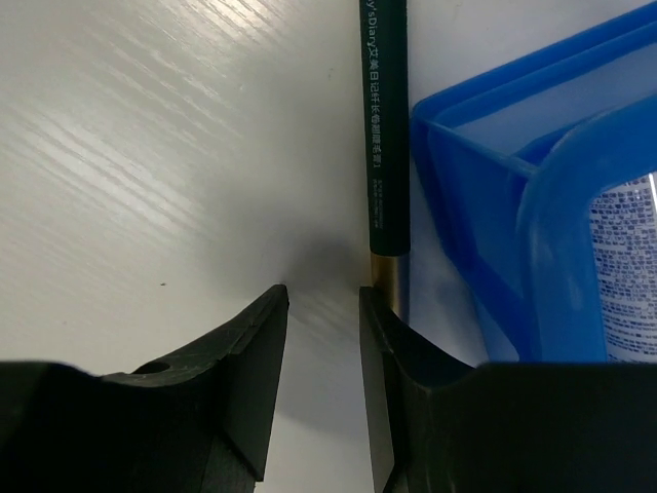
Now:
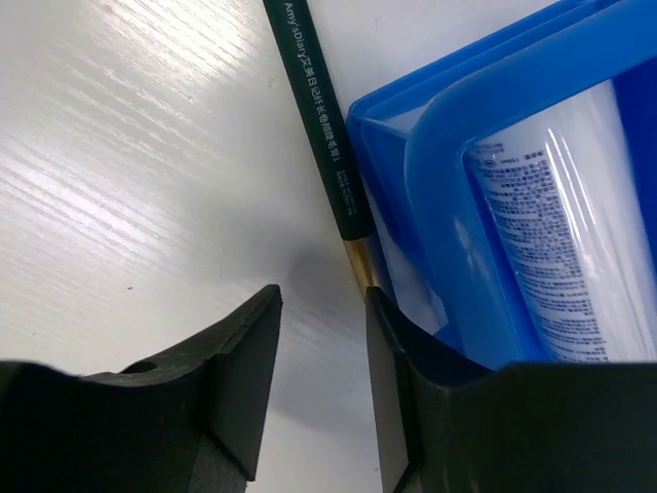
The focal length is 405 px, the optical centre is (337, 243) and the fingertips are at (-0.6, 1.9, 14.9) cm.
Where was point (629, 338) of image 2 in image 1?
out of view
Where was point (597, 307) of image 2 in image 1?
out of view
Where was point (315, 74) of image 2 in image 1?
[380, 68]
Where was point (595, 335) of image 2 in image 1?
out of view
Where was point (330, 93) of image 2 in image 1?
[401, 91]
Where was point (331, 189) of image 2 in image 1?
[369, 193]
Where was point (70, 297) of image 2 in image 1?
[102, 289]
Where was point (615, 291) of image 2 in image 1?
out of view
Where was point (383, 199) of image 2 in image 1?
[442, 213]
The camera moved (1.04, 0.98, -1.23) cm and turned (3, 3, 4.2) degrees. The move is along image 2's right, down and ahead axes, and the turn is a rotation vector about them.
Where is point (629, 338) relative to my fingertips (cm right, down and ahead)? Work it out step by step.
Same point in image 1: out of view, so can't triangulate
Estimated depth ≈ 14.0 cm
Right of the camera ≈ 10.3 cm
Down from the camera ≈ 3.3 cm
Offset = (right, down, depth) - fingertips = (10.3, 3.3, 14.0) - (-0.6, 1.9, 14.9) = (10.9, 1.4, -0.9) cm
Between the fingers? no
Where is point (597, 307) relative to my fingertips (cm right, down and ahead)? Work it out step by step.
Same point in image 1: out of view, so can't triangulate
Estimated depth ≈ 13.4 cm
Right of the camera = (x - centre x) · depth / focal length = (597 - 337) · 13.4 / 405 = 8.6 cm
Down from the camera = (y - centre y) · depth / focal length = (307 - 243) · 13.4 / 405 = 2.1 cm
Offset = (right, down, depth) - fingertips = (8.6, 2.1, 13.4) - (-0.6, 1.9, 14.9) = (9.2, 0.2, -1.5) cm
Between the fingers? no
